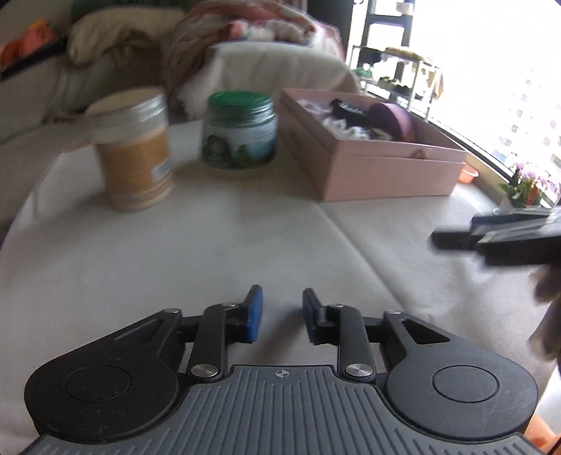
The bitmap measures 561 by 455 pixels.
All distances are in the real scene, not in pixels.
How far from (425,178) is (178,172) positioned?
0.281 meters

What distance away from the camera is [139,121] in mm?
176

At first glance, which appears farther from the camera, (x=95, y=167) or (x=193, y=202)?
(x=95, y=167)

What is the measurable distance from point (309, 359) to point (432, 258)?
150mm

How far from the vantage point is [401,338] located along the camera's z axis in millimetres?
70

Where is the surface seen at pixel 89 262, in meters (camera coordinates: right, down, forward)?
(-0.157, 0.025, 0.172)

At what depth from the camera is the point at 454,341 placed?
0.063 meters

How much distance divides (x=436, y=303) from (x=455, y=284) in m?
0.036

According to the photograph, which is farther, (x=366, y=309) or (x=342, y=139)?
(x=342, y=139)

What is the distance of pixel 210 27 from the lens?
49.1 cm

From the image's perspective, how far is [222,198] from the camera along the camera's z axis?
9.59 inches

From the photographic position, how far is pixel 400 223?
24.4 centimetres

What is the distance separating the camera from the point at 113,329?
136 mm

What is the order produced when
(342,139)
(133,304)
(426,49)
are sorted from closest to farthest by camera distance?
1. (133,304)
2. (342,139)
3. (426,49)

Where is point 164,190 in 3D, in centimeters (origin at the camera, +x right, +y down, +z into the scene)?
(-11.3, -3.9, 23.4)

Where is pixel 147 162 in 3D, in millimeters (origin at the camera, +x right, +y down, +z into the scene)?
(-116, -60, 201)

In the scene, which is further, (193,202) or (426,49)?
(426,49)

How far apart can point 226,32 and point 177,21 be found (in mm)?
433

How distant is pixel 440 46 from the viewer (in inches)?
63.34

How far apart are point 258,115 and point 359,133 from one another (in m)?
0.118

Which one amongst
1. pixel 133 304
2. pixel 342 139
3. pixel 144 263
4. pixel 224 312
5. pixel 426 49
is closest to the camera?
pixel 224 312

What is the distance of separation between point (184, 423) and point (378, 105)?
0.438 m

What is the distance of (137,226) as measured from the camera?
207 millimetres
